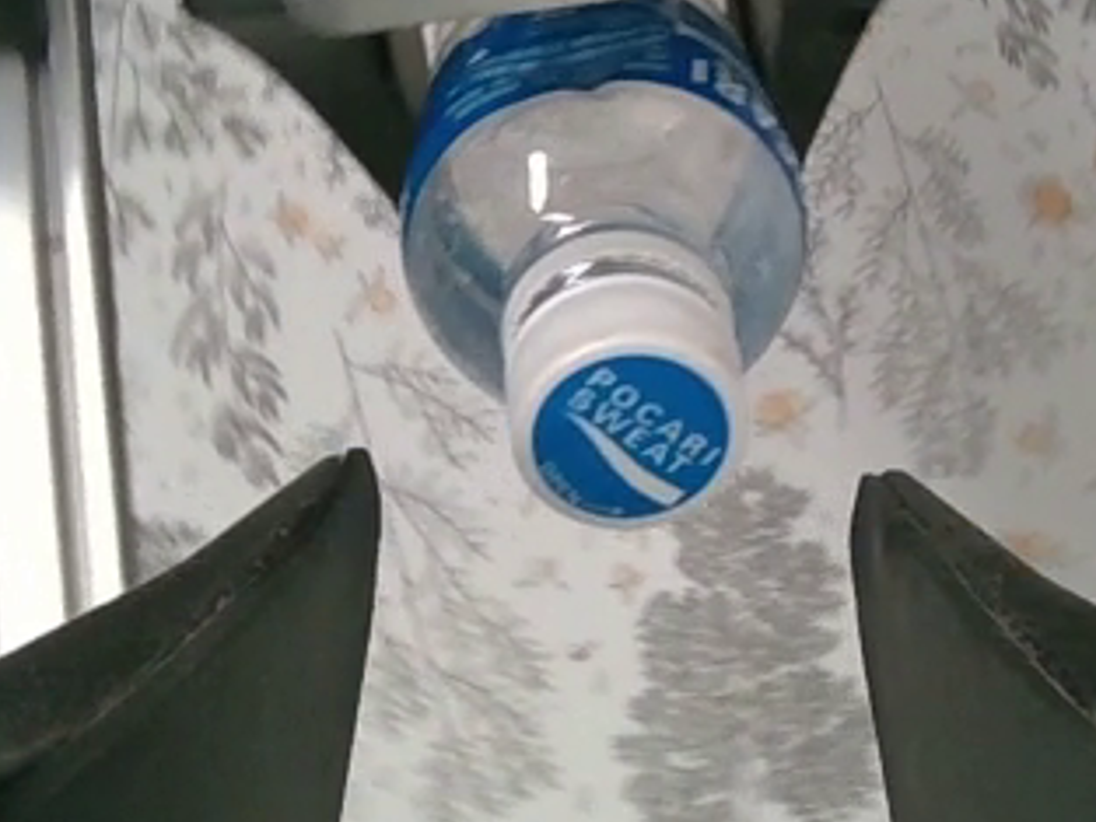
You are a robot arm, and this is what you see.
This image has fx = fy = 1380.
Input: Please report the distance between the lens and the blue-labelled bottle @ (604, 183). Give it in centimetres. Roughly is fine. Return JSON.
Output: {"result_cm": 19}
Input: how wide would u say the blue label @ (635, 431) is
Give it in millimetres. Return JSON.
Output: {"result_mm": 24}
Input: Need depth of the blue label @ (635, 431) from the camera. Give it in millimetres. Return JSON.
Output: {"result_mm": 168}
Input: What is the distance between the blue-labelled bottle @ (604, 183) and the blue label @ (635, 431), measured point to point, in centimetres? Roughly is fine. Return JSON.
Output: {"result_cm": 4}
